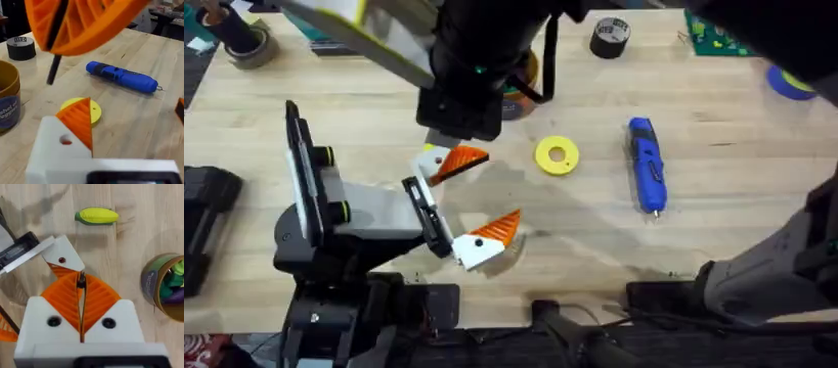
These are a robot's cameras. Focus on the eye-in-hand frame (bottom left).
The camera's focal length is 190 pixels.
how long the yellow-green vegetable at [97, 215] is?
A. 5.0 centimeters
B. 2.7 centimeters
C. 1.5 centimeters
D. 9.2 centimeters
D.
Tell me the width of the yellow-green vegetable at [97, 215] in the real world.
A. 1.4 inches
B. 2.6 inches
A.
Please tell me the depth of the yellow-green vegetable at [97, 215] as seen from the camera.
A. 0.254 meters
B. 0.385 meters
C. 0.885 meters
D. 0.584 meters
B.
